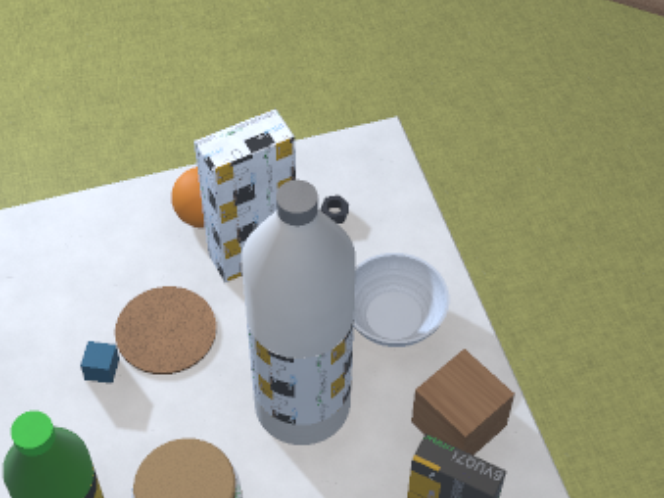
* **camera depth of the cube at 463,404:** 1.100 m
* **direct distance the bottle at 300,318–the coaster at 165,330:** 0.275 m
* **the bottle at 300,318 z distance from camera:** 0.969 m
